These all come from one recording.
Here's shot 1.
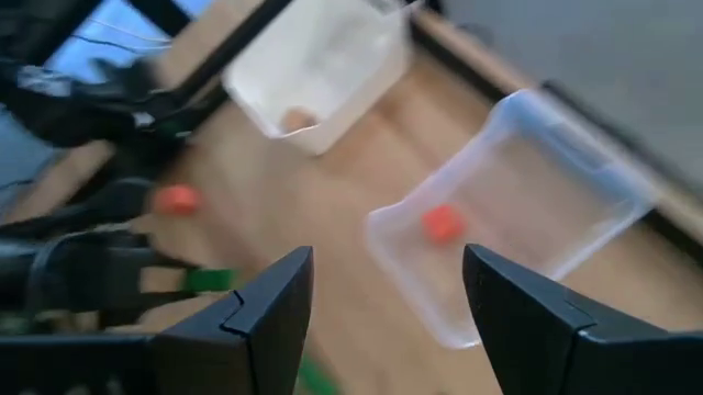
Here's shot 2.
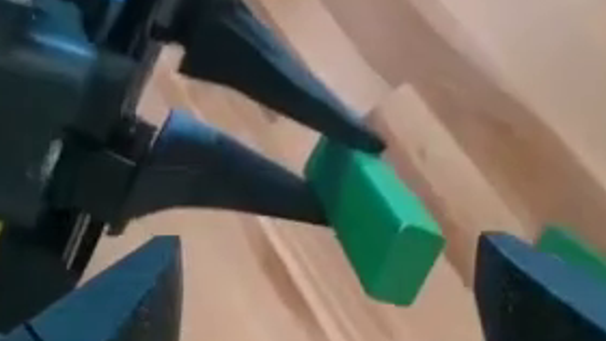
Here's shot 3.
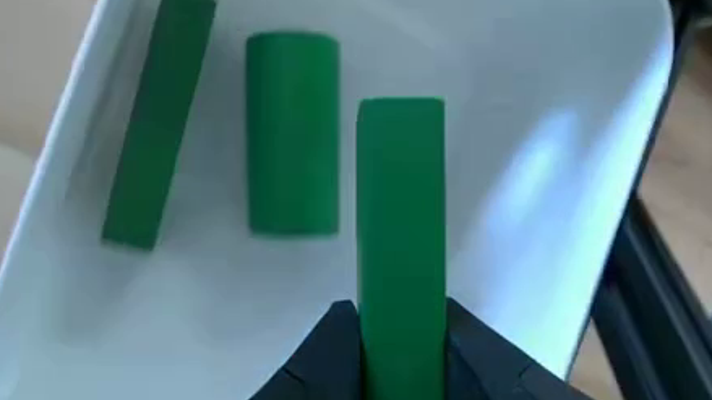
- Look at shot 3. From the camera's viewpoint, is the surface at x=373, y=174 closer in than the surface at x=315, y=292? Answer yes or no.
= yes
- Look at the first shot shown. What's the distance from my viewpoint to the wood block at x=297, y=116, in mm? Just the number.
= 437
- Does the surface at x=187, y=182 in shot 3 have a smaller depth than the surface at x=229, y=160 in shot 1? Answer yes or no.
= yes
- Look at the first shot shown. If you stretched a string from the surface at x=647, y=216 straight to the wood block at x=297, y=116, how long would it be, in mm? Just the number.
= 376
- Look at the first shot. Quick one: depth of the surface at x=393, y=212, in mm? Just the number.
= 405
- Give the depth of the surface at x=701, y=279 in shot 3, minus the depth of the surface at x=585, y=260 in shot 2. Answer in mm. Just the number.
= -73
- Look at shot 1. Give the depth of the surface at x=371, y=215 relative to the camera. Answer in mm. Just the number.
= 413
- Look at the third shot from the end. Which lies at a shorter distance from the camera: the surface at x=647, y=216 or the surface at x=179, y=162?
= surface at x=647, y=216
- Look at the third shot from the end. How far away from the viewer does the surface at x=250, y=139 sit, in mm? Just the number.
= 500
